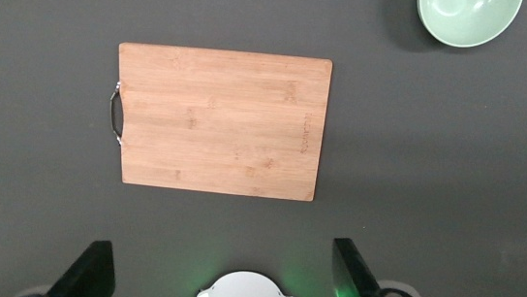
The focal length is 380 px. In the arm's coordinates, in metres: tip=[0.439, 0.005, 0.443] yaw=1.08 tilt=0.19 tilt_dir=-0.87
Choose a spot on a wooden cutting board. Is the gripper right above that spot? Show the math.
Wooden cutting board: at (225, 120)
Where the gripper would land: (260, 87)
Error right in the image: about -0.058 m
Error up in the image: about -0.053 m
Image right, in the arm's axes = (cos(yaw), sin(yaw)) = (cos(1.08), sin(1.08)) = (0.471, 0.882)
Image up, in the arm's axes = (-sin(yaw), cos(yaw)) = (-0.882, 0.471)
Move = error right * image right + error up * image up = -0.058 * (0.471, 0.882) + (-0.053) * (-0.882, 0.471) = (0.019, -0.076) m
Target = tip + move = (0.439, 0.005) + (0.019, -0.076) = (0.458, -0.071) m
Distance to move = sqrt(0.019^2 + (-0.076)^2) = 0.078 m
Lined up (within 0.02 m)? 0.078 >= 0.02, so no
